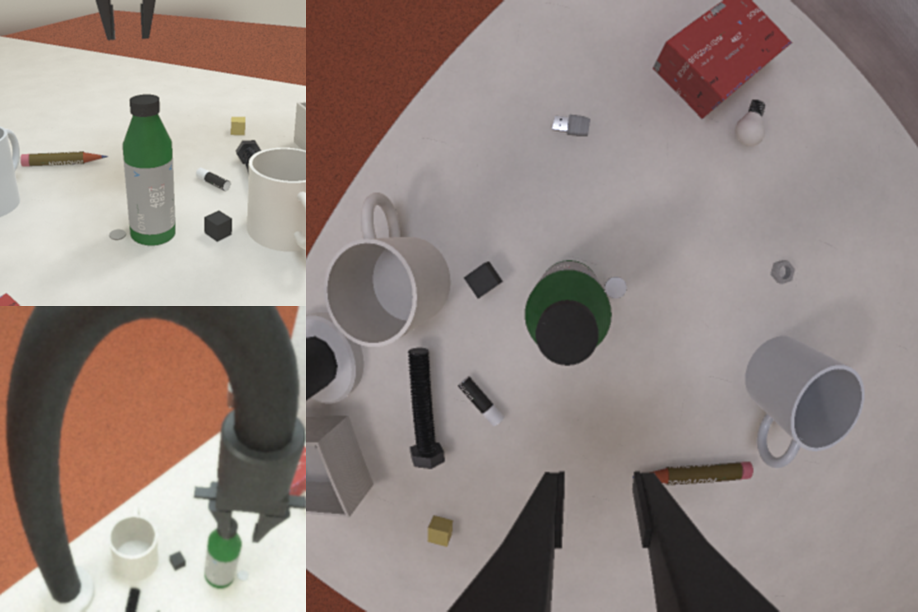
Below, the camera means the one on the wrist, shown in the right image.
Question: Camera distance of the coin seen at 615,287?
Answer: 346 mm

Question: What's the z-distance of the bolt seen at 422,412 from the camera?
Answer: 328 mm

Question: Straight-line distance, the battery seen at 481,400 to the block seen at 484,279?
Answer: 109 mm

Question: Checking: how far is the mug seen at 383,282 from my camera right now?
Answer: 323 mm

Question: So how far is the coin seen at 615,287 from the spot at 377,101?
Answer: 1128 mm

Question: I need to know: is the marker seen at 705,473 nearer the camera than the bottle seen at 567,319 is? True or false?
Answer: false

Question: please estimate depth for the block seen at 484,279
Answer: 315 mm

